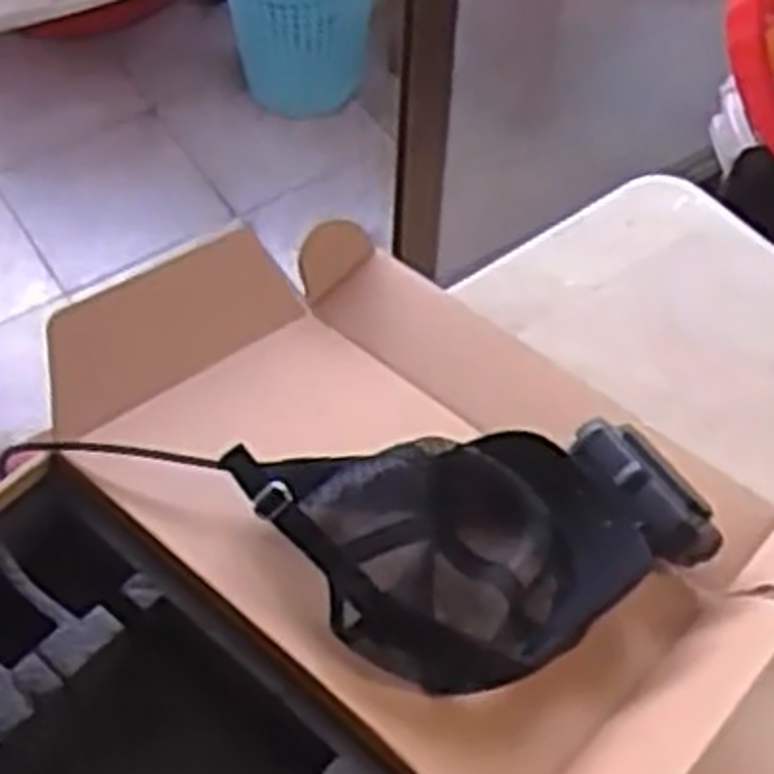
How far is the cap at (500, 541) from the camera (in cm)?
80.4
